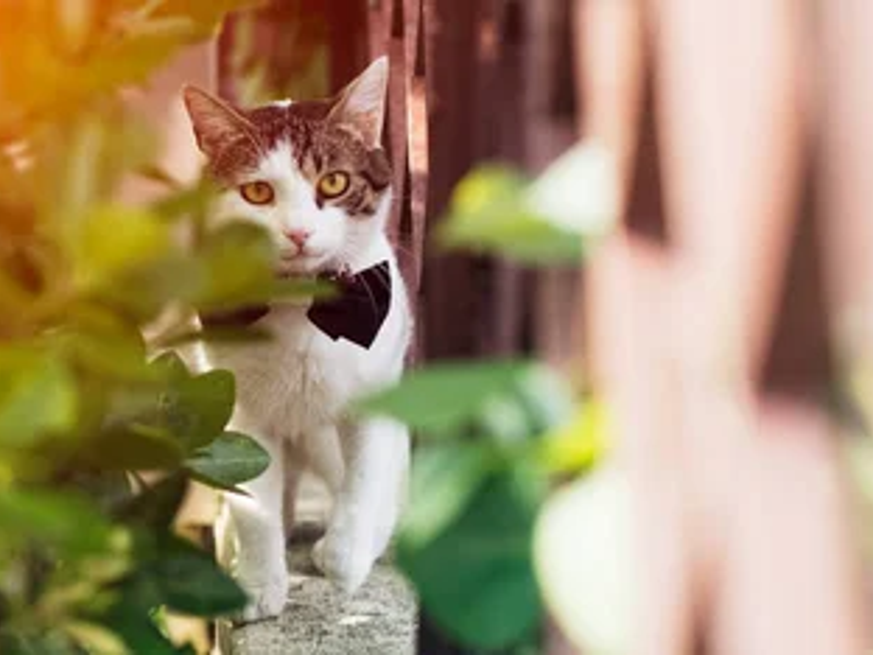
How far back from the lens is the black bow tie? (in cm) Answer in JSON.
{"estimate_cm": 105.2}
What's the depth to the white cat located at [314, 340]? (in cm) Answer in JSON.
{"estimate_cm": 109.8}
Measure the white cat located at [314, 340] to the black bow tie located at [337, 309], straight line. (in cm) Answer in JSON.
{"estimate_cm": 4.9}
